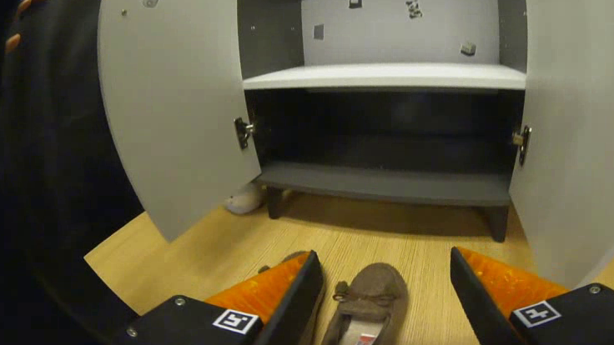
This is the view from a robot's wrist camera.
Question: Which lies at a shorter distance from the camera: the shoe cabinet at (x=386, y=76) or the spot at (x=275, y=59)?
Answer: shoe cabinet at (x=386, y=76)

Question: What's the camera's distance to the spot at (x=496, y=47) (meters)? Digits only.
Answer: 0.428

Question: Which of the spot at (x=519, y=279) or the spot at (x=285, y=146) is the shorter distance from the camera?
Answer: spot at (x=519, y=279)

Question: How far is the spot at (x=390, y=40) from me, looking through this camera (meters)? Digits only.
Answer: 0.537

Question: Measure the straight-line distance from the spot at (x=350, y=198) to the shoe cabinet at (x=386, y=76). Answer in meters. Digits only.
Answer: 0.366

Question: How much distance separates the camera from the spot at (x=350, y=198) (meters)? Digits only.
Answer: 0.631

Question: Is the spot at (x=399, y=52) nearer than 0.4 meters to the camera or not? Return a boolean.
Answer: false

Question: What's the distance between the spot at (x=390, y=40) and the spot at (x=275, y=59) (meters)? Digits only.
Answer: 0.281

